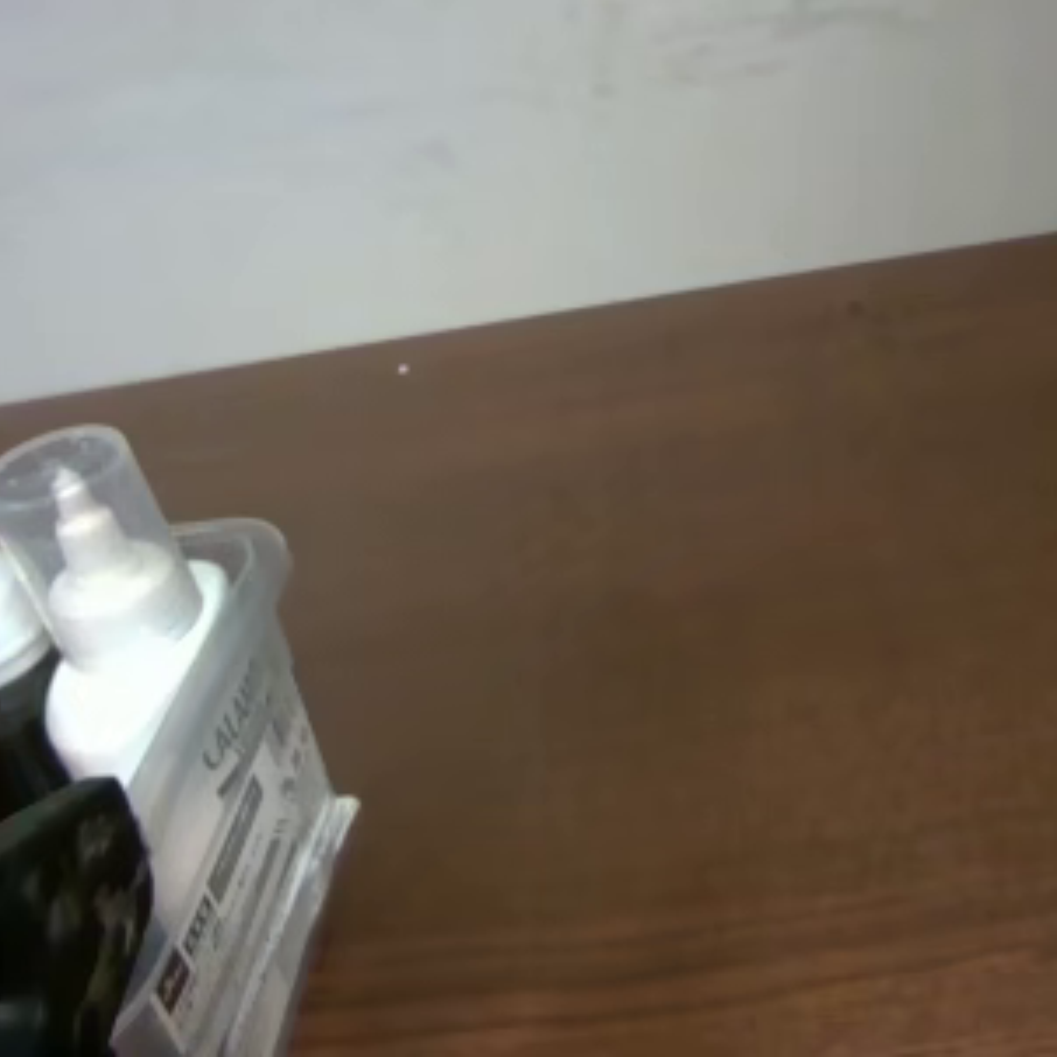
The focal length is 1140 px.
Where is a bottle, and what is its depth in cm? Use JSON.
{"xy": [127, 600], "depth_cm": 24.4}
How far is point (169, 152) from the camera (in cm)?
57.5
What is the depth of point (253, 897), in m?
0.261
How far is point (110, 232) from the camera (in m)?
0.592
